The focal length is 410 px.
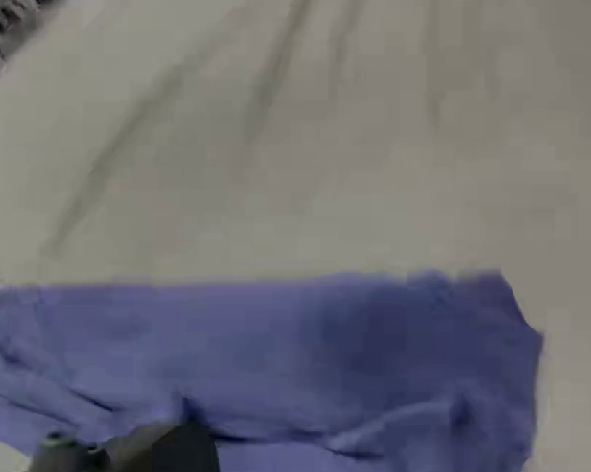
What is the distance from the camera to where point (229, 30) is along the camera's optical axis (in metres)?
0.534

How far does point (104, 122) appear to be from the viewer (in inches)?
21.13

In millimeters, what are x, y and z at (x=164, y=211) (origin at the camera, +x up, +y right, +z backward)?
(23, -125, -385)

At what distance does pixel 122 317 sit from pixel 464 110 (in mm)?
330

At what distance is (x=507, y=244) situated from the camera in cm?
23.8

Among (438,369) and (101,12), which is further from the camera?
(101,12)

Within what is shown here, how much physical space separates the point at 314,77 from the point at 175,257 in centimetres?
21.9

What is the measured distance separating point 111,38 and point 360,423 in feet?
2.717

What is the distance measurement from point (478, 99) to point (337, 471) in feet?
0.978

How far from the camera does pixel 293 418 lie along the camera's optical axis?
0.229 m

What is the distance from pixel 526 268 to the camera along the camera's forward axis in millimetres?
225

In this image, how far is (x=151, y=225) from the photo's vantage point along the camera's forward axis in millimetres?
384

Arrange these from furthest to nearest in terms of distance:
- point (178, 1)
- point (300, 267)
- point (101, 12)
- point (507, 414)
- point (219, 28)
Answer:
point (101, 12) > point (178, 1) > point (219, 28) > point (300, 267) > point (507, 414)

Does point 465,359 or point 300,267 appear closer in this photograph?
point 465,359

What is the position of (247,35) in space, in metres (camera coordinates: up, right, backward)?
(0.256, -0.075, -0.505)

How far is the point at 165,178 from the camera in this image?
0.410 meters

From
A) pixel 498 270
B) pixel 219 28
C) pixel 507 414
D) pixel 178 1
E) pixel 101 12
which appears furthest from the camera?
pixel 101 12

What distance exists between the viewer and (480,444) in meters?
0.183

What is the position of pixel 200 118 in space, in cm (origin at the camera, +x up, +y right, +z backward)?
(12.5, -10.8, -44.1)

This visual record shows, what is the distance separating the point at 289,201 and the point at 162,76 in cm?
33.4

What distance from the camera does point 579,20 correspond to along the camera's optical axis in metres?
0.318

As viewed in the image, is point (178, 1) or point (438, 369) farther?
point (178, 1)

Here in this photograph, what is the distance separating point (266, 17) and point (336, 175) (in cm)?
32.1
